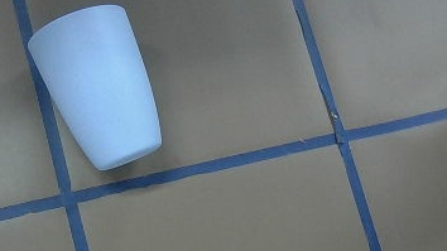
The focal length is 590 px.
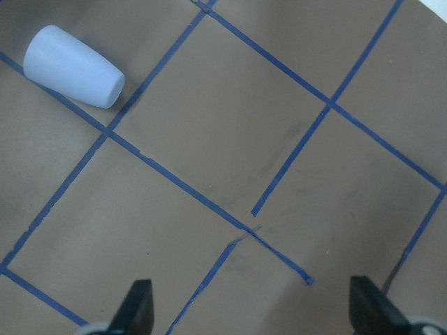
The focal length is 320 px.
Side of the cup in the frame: left.
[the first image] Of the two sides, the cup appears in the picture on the left.
